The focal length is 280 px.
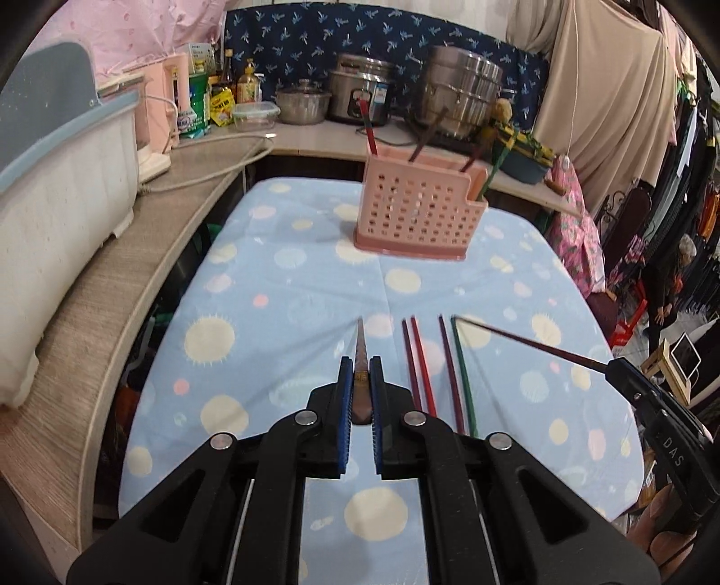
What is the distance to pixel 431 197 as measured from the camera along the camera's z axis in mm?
345

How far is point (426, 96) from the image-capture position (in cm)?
72.6

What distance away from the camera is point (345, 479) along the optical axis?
0.648 ft

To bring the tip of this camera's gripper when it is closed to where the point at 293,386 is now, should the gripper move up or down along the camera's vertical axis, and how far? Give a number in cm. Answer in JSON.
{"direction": "down", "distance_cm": 5.7}

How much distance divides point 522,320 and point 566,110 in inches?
46.59

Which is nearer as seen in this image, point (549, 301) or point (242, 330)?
point (242, 330)

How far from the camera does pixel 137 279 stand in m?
0.225

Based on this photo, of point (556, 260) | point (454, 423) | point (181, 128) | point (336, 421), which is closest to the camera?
point (336, 421)

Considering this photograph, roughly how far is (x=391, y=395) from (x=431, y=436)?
26mm

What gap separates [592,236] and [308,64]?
140.9cm

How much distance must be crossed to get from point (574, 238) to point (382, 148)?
94.4 centimetres

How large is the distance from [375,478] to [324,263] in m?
0.274

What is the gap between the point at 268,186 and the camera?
517 mm

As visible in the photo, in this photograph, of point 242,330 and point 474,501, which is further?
point 242,330

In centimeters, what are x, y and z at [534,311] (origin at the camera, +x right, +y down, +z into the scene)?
(27.1, 3.1, 37.1)

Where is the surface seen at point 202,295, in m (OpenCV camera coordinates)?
(-0.197, 0.004, 0.306)

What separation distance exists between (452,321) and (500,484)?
0.303m

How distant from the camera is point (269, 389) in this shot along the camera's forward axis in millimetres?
245

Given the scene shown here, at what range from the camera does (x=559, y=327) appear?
0.355 m

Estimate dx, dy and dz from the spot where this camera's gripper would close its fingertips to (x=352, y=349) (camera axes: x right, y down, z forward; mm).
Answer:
(-9, 26, 160)

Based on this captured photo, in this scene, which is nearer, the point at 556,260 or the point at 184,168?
the point at 184,168

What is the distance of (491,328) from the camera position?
0.336m

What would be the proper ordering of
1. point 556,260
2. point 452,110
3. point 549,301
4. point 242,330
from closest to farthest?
point 242,330, point 549,301, point 556,260, point 452,110

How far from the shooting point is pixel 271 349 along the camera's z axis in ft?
0.903

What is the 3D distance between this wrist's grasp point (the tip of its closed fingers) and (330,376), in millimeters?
147

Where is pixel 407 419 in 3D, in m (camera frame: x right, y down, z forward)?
(0.013, 0.036, 0.072)

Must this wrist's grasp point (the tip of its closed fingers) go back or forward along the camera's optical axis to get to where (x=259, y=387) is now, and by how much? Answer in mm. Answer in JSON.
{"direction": "forward", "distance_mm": 114}
